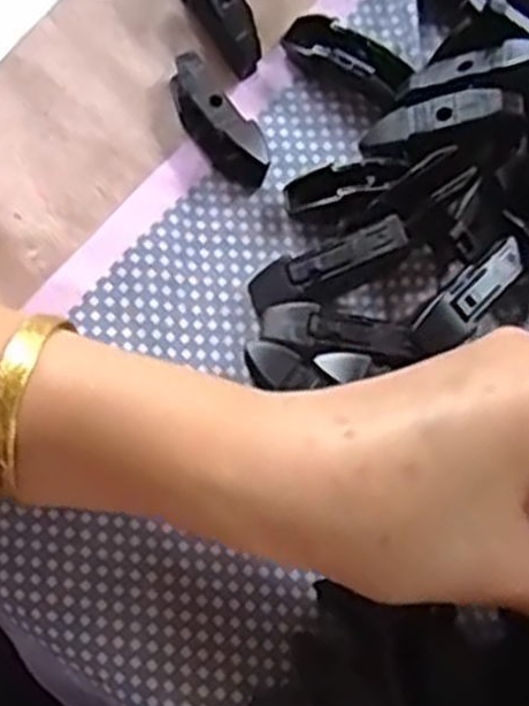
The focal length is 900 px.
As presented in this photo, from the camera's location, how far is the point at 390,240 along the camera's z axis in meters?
0.29

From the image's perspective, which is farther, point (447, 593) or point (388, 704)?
point (388, 704)

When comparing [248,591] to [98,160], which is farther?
[98,160]

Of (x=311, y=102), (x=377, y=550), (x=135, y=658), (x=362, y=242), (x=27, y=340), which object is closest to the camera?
(x=377, y=550)

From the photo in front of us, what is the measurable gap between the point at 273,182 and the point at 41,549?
0.15m

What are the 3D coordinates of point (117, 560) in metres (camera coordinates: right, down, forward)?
(-0.045, 0.064, 0.267)

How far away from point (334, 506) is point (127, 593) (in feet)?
0.30

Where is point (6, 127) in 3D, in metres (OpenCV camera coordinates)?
(-0.091, -0.078, 0.321)

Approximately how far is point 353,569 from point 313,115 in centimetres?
18.9

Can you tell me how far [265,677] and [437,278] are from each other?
14.2 cm

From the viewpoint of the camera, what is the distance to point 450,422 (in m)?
0.20

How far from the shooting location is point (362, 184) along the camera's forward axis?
1.016 feet

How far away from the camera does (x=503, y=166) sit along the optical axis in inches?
12.20

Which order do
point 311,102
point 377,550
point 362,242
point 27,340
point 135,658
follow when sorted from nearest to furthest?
point 377,550, point 27,340, point 135,658, point 362,242, point 311,102

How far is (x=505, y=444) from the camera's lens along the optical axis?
202mm

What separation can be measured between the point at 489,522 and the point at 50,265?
17.3cm

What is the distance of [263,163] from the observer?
324 millimetres

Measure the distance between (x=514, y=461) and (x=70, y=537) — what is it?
0.14m

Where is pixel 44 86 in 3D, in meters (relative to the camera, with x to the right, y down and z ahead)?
(-0.078, -0.093, 0.326)

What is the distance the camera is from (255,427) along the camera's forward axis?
0.21 m

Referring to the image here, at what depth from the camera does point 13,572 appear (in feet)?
0.87

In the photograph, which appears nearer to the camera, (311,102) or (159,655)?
(159,655)

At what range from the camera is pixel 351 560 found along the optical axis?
20.5 centimetres
